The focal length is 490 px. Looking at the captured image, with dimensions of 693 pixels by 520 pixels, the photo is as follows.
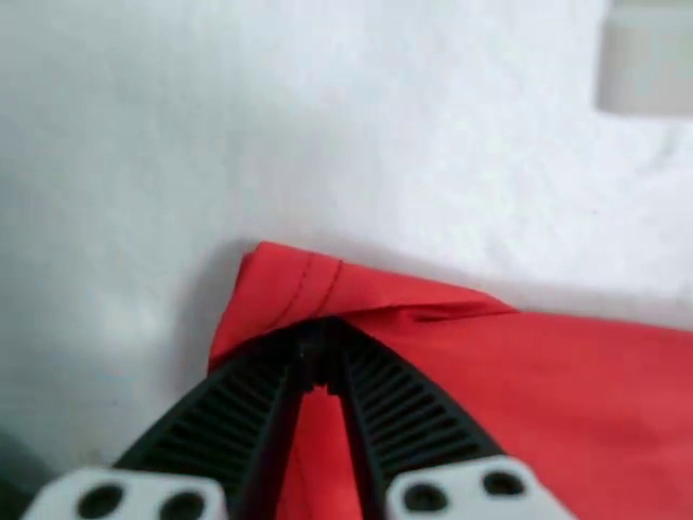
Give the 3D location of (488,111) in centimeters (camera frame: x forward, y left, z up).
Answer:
(13.6, -4.0, 4.1)

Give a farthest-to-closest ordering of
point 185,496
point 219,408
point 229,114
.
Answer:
point 229,114, point 219,408, point 185,496

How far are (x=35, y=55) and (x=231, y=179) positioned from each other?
0.188 ft

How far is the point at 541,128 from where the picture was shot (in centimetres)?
13.8

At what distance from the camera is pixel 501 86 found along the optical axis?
0.134m

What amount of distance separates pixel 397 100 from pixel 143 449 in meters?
0.103

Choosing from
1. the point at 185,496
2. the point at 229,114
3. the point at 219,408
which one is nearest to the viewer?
the point at 185,496

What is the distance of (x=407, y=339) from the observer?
144 mm

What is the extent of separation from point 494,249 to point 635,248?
0.044 meters

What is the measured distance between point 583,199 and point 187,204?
4.58 inches

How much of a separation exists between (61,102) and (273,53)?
0.190 ft

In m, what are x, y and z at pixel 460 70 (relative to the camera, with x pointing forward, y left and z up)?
(0.132, -0.031, 0.051)

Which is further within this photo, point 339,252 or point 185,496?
point 339,252

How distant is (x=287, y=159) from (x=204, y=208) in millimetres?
28

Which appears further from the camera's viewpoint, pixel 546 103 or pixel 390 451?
pixel 546 103

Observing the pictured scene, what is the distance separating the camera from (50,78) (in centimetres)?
12.8

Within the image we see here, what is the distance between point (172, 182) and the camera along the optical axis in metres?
0.139

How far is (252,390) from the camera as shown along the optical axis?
0.103m

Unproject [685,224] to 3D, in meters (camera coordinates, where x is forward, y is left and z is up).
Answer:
(0.150, -0.104, 0.011)

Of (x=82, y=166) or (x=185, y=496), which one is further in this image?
(x=82, y=166)

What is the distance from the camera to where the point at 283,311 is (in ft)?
0.423

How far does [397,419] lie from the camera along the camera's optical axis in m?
0.092

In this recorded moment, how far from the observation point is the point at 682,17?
127 mm
